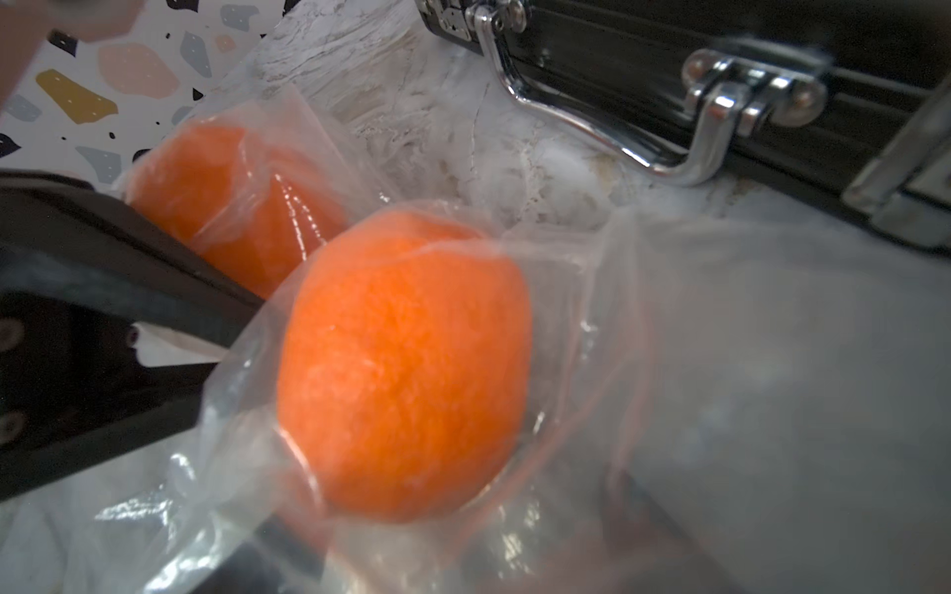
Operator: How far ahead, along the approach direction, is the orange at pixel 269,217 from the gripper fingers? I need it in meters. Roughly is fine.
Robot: 0.05 meters.
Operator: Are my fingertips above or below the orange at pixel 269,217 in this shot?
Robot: Below.
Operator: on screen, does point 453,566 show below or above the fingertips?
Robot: Below.
